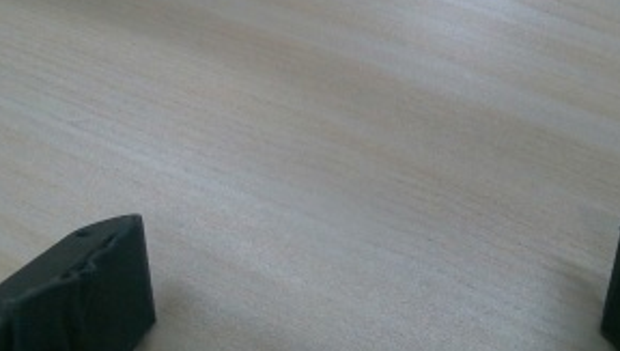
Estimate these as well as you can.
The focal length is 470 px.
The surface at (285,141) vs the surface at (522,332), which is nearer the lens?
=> The surface at (522,332).
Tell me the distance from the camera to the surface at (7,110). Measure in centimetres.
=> About 13.1 cm.
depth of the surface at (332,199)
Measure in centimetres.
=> About 11.5 cm.
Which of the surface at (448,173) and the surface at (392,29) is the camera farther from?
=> The surface at (392,29).
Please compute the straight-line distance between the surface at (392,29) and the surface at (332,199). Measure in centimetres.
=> About 5.8 cm.
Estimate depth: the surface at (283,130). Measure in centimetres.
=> About 12.5 cm.
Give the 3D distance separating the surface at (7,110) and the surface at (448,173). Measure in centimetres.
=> About 11.9 cm.
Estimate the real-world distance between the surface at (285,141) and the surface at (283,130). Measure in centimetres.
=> About 0.3 cm.
